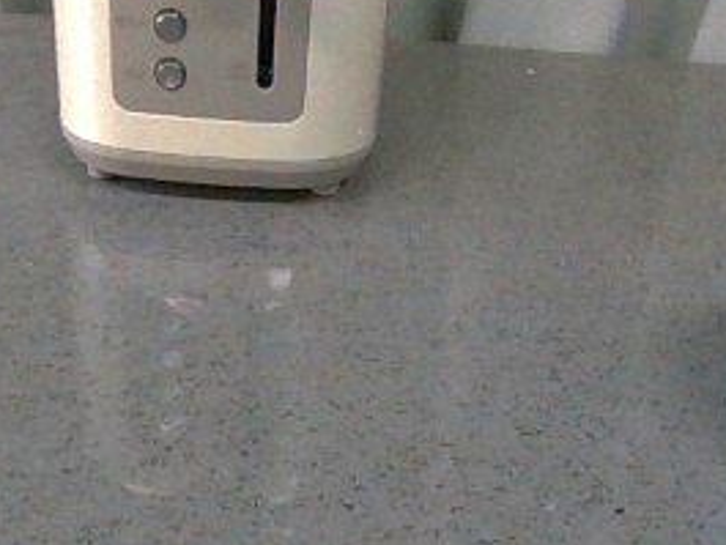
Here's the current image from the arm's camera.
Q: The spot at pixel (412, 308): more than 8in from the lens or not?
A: Yes.
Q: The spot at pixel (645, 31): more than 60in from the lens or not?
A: No.
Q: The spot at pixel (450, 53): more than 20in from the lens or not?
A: Yes.
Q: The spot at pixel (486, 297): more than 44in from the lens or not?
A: No.
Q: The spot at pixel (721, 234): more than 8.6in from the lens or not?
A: Yes.
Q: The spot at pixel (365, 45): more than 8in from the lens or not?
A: Yes.
